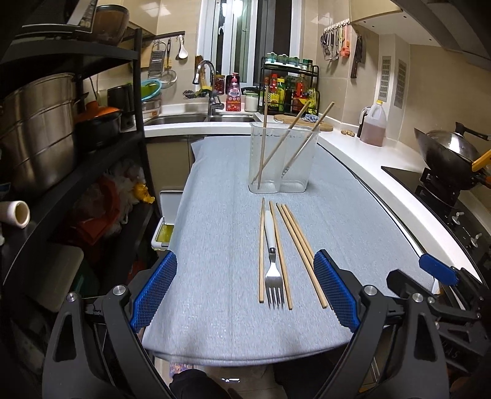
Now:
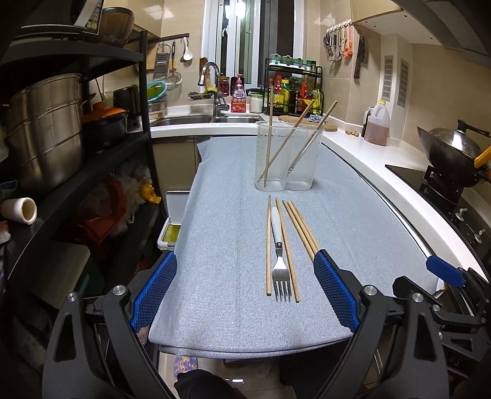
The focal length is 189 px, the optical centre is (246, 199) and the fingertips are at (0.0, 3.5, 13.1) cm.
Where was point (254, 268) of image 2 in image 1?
[247, 275]
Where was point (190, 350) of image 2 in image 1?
[182, 358]
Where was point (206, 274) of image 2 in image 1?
[198, 281]
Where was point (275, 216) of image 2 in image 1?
[268, 220]
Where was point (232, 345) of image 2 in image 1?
[224, 352]
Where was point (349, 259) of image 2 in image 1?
[344, 264]
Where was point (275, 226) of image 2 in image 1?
[268, 231]
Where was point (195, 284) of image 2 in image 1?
[187, 290]
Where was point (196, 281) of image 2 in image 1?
[188, 288]
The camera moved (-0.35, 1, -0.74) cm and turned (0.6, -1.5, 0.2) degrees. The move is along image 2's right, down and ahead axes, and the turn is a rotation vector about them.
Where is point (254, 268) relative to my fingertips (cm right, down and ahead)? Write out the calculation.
In image 1: (247, 275)
Lens distortion: small
Without the rotation = (247, 275) rotated by (-0.6, 1.5, -0.2) degrees = (252, 277)
Shift in y = 277 − 268 = 9 px, too small to triangulate
Depth by eye ≈ 25.8 cm
Right of the camera ≈ 1.2 cm
Down from the camera ≈ 9.9 cm
Offset = (right, down, depth) − fingertips = (1.2, 9.9, 25.8) − (0.0, 3.5, 13.1) = (1.2, 6.4, 12.7) cm
Between the fingers? no
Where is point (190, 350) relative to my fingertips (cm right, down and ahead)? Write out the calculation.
In image 1: (182, 358)
Lens distortion: too large to triangulate
Depth by eye ≈ 15.0 cm
Right of the camera ≈ -6.1 cm
Down from the camera ≈ 16.4 cm
Offset = (right, down, depth) − fingertips = (-6.1, 16.4, 15.0) − (0.0, 3.5, 13.1) = (-6.1, 12.9, 1.9) cm
Between the fingers? no
